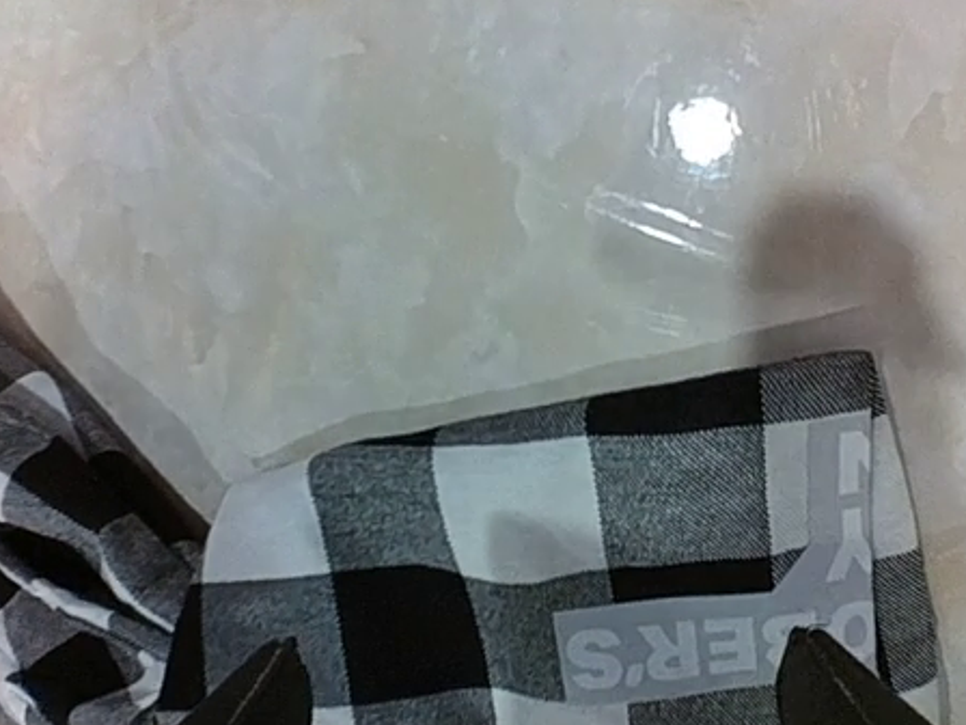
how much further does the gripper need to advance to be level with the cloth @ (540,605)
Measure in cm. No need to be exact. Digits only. 6
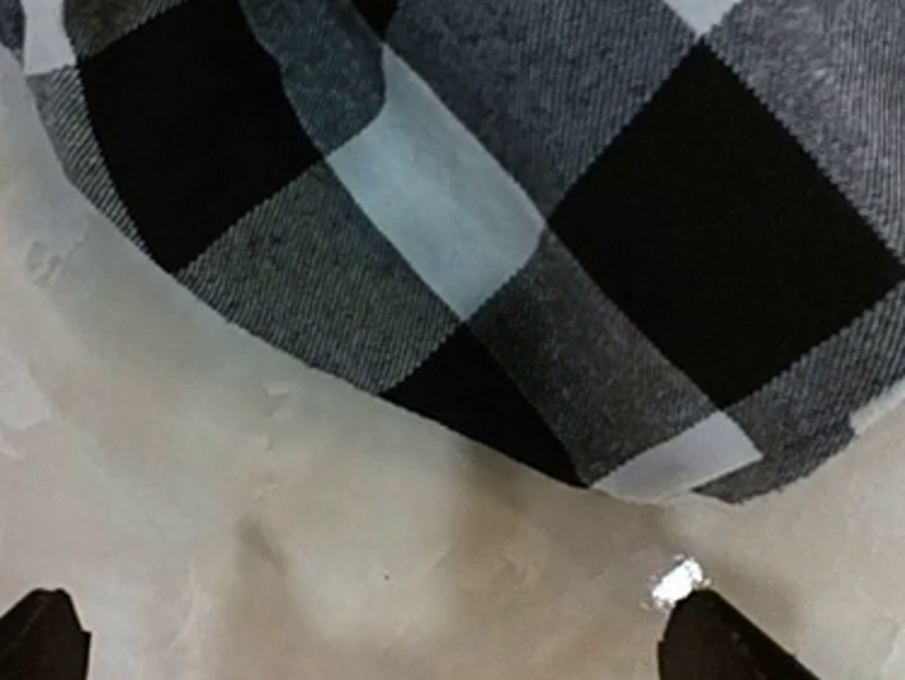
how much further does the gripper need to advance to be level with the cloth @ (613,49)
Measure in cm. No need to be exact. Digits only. 4
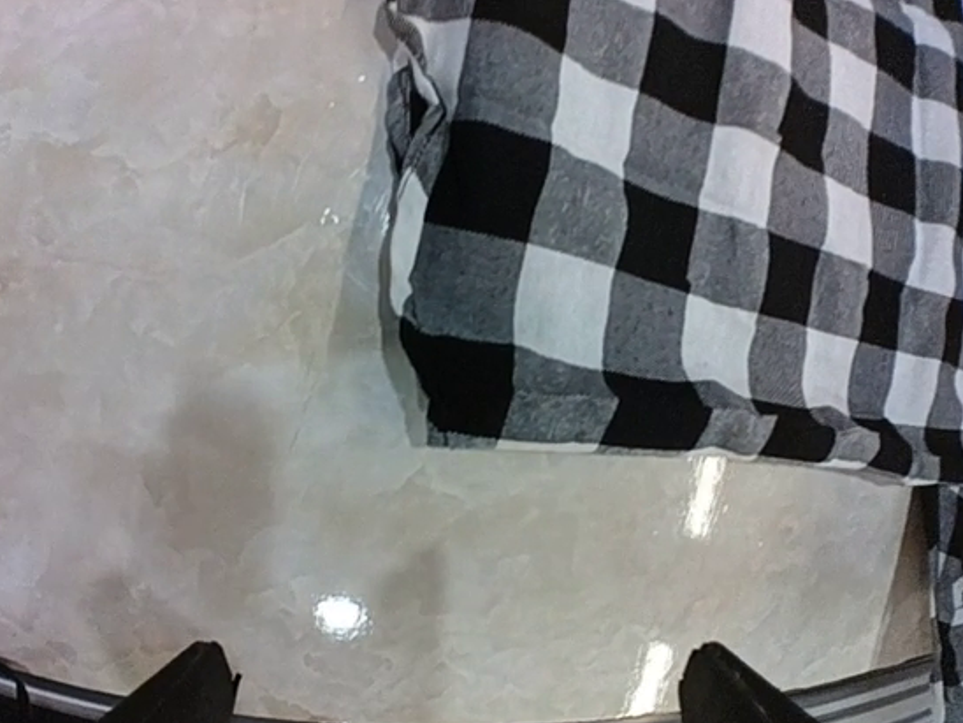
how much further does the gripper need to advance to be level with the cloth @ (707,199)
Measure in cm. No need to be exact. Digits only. 18
